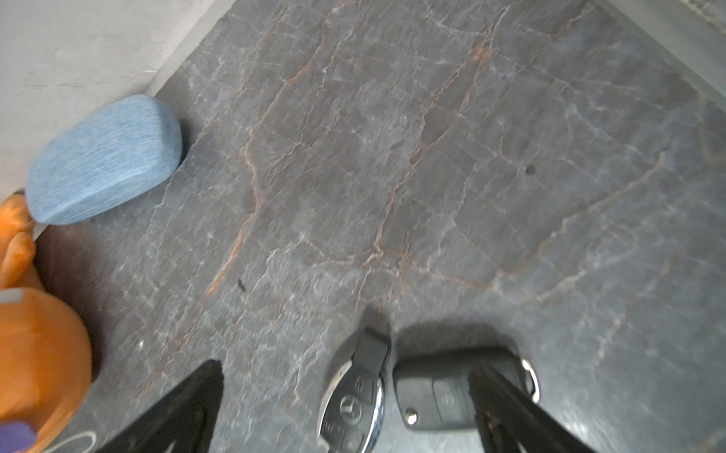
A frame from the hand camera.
Operator: Find the distance between the point at column 510, row 313 and the point at column 334, row 313.
(1) 9.9 centimetres
(2) 3.6 centimetres
(3) 2.2 centimetres
(4) 6.0 centimetres
Robot: (1)
Operator: How far apart are the point at column 66, row 408 and the point at column 397, row 345 in real space, point to point?
(1) 39.4 centimetres
(2) 14.6 centimetres
(3) 8.9 centimetres
(4) 23.9 centimetres
Robot: (4)
Operator: what's the real distance the point at column 248, row 215 to the point at column 522, row 57
(1) 37.4 centimetres
(2) 18.9 centimetres
(3) 26.6 centimetres
(4) 13.4 centimetres
Robot: (2)
